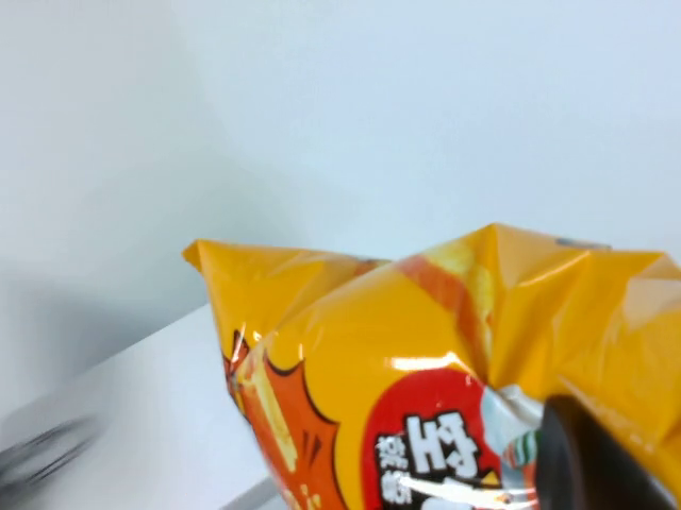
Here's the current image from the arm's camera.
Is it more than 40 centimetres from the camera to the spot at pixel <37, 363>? yes
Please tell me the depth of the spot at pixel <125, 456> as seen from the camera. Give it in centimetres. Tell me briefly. Along the camera's viewing axis, the spot at pixel <125, 456> is 67.4 centimetres out.
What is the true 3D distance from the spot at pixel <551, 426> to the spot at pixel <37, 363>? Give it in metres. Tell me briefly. The spot at pixel <551, 426> and the spot at pixel <37, 363> are 0.843 metres apart.
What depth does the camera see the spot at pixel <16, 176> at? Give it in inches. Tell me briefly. The spot at pixel <16, 176> lies at roughly 26.8 inches from the camera.
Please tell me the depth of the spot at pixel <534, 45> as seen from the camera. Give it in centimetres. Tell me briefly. From the lens, the spot at pixel <534, 45> is about 43.4 centimetres away.
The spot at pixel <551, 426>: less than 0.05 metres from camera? no
